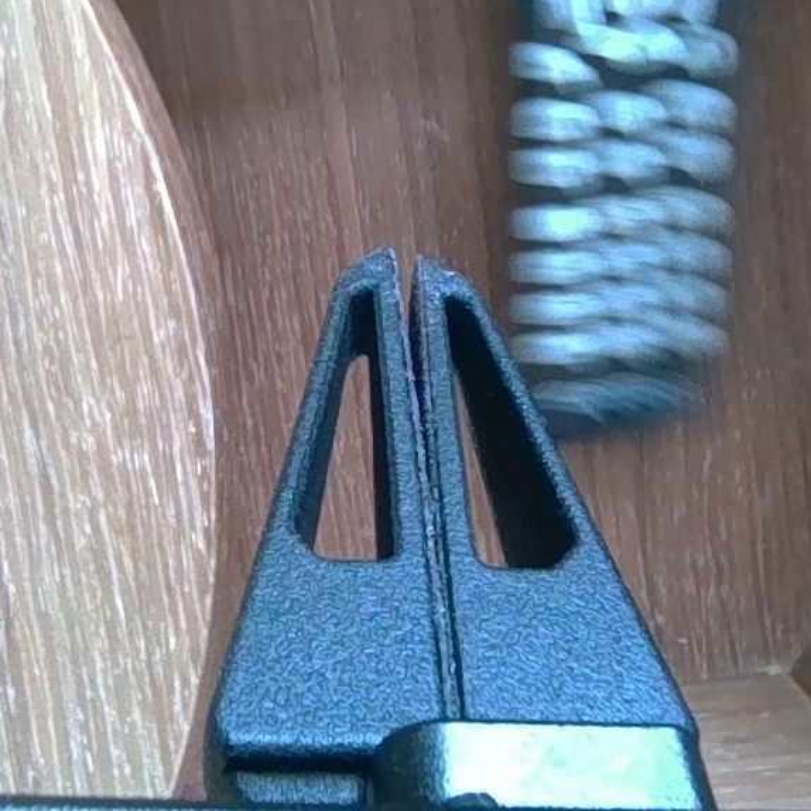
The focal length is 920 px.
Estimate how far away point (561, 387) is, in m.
0.24
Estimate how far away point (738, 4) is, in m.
0.24
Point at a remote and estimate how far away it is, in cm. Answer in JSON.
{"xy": [625, 119], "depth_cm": 22.8}
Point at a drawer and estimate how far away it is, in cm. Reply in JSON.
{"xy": [328, 48], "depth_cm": 25.6}
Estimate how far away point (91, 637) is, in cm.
16.7
